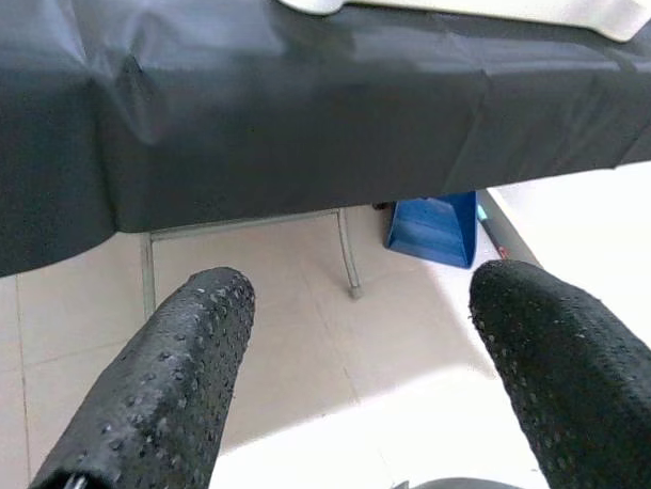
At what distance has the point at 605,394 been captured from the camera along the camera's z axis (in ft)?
0.199

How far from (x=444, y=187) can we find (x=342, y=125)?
0.136 metres

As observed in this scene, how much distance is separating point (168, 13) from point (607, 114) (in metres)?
0.381

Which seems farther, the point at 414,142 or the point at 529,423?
the point at 414,142

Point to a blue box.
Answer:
(433,221)

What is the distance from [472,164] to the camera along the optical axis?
365mm

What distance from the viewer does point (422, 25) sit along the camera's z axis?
1.025 ft

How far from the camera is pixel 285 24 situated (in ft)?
0.869

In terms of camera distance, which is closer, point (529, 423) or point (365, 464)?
point (529, 423)

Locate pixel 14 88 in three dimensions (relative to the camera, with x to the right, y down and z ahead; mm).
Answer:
(-140, -70, 197)

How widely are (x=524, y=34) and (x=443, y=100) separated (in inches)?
5.14

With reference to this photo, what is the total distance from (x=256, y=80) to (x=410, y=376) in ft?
2.704

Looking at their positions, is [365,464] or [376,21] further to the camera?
[365,464]

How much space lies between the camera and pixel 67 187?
0.242m

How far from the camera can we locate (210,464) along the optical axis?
0.233ft

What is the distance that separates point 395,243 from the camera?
1.087m

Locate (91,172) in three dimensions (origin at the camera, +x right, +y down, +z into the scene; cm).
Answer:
(-13.0, -4.0, 24.2)

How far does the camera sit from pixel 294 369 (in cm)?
88.2
